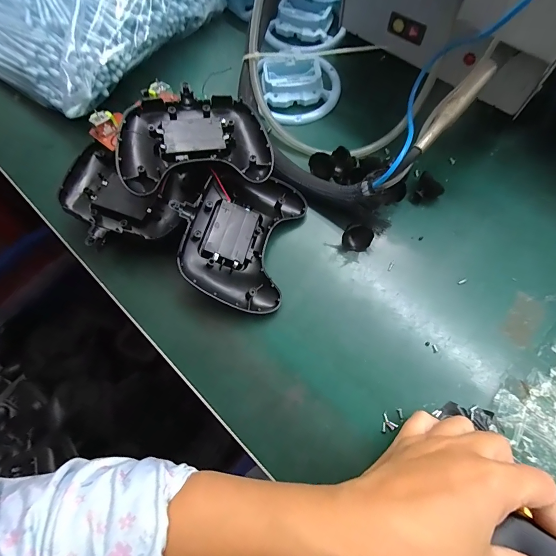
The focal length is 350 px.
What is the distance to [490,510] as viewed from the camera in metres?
0.163

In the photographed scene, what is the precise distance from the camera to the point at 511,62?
0.302 metres

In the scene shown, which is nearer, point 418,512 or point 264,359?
point 418,512

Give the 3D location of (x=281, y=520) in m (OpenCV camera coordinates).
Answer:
(0.001, 0.116, 0.165)

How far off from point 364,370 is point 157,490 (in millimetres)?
160

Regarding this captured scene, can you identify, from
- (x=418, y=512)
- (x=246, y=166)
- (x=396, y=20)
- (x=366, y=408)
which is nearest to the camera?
(x=418, y=512)

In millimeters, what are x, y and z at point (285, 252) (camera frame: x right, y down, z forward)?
(7, -22, 308)

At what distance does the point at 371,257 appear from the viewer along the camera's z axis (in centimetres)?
30.4

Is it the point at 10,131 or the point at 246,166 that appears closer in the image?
the point at 246,166

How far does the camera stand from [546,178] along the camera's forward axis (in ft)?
1.118

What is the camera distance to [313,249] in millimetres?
311

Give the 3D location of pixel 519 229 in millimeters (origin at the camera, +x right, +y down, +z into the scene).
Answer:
(227, -45, 325)

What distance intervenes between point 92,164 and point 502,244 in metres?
0.383

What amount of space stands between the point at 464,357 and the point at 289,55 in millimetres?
349

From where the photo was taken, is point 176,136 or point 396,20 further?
point 396,20

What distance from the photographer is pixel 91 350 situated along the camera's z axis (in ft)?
2.414

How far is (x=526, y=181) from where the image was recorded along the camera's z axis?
1.112ft

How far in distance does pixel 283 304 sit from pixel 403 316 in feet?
0.322

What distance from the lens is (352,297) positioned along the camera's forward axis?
0.289 metres

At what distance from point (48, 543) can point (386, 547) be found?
163mm

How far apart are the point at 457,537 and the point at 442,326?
15.7cm

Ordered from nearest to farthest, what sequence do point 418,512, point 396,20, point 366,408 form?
point 418,512
point 366,408
point 396,20

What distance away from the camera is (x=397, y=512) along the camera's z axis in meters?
0.162
